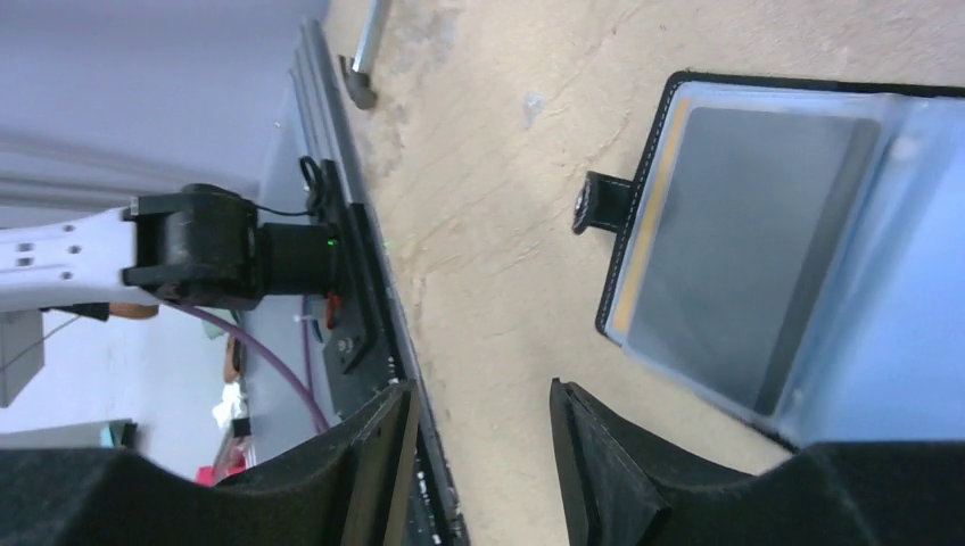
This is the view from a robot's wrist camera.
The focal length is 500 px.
### A tight bounding box around the greyish card at (x=745, y=250) must grow to also include the light stud at (x=583, y=205). Which side edge has to be pushed outward, the right or left one? Format: JSON
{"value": "left"}

### Someone told to hand over the right one of the light stud at (x=583, y=205) and the greyish card at (x=745, y=250), as seen in this photo, gives the light stud at (x=583, y=205). Was that wrong? Format: JSON
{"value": "yes"}

